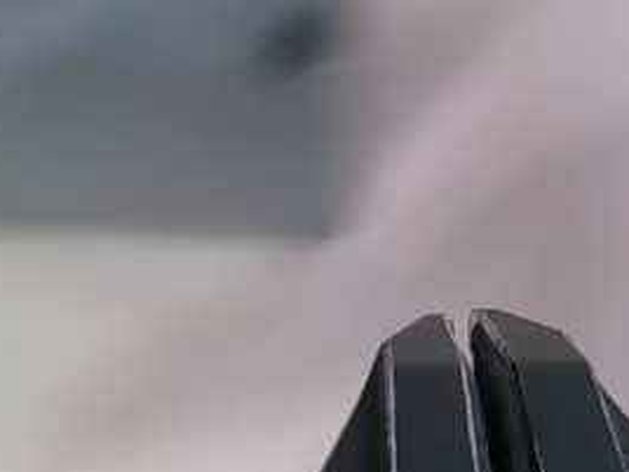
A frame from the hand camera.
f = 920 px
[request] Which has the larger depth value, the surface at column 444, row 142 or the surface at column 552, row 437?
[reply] The surface at column 444, row 142 is further.
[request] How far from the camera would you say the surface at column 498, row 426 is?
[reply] It's 73mm away.
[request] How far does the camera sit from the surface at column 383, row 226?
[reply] 140mm or so.
